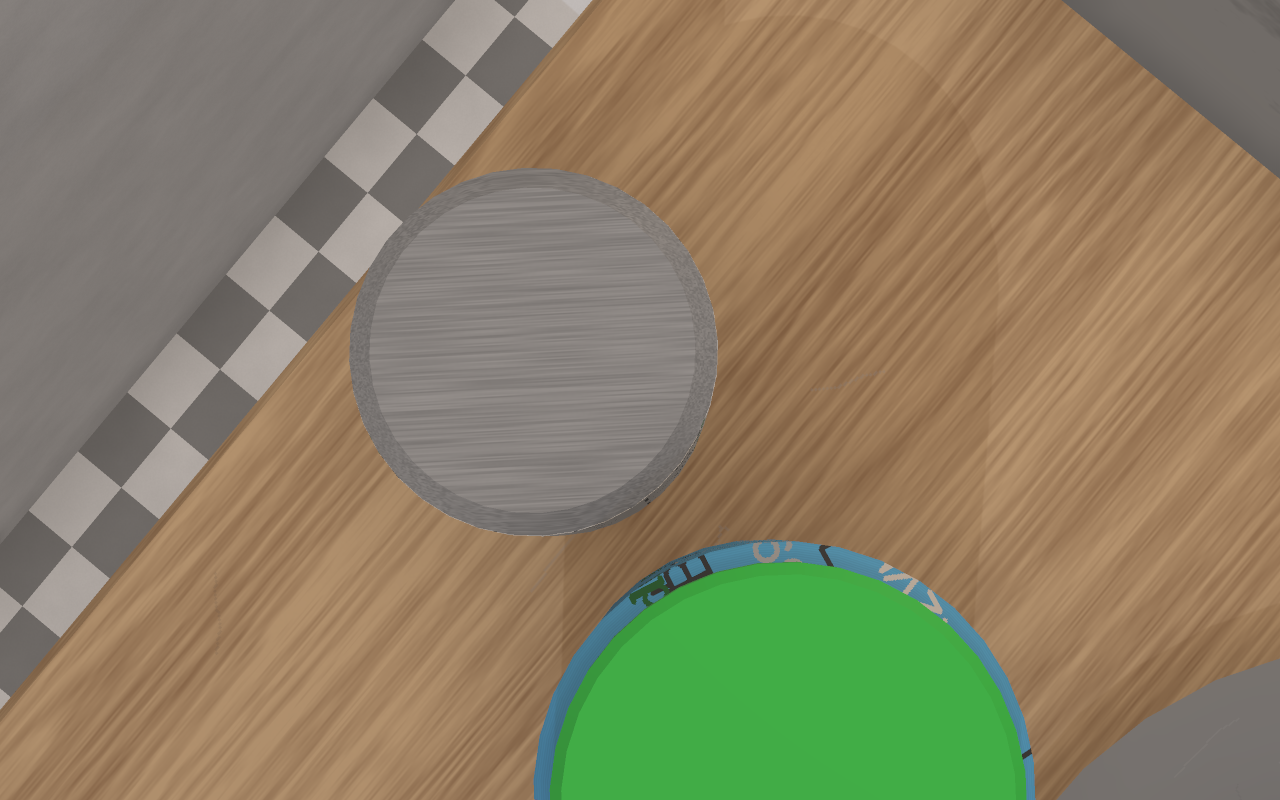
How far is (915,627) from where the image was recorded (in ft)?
1.729

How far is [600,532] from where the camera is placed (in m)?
0.680

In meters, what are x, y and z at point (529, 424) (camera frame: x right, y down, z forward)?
(-0.020, 0.004, 0.559)

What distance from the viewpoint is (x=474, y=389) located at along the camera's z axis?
56.0 cm

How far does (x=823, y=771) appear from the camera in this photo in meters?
0.526

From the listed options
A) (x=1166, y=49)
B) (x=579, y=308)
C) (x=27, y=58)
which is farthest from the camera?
(x=27, y=58)

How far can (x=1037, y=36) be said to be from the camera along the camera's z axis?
684 mm

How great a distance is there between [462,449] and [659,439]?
35 mm

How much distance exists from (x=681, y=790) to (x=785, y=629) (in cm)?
3.2

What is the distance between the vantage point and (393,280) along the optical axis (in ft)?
1.839

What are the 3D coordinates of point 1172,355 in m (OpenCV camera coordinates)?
(0.115, -0.010, 0.681)

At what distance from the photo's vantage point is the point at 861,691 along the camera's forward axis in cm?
52.7

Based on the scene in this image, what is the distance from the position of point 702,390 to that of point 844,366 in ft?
0.408

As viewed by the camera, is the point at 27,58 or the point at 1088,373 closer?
the point at 1088,373

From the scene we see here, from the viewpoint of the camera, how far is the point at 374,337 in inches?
22.05

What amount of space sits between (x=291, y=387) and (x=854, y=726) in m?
0.200

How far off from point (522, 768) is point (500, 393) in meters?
0.143

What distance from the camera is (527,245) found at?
1.839 ft

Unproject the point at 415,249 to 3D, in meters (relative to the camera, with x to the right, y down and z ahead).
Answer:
(-0.040, -0.027, 0.561)

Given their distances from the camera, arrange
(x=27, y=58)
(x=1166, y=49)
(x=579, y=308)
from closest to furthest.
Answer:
(x=579, y=308) → (x=1166, y=49) → (x=27, y=58)
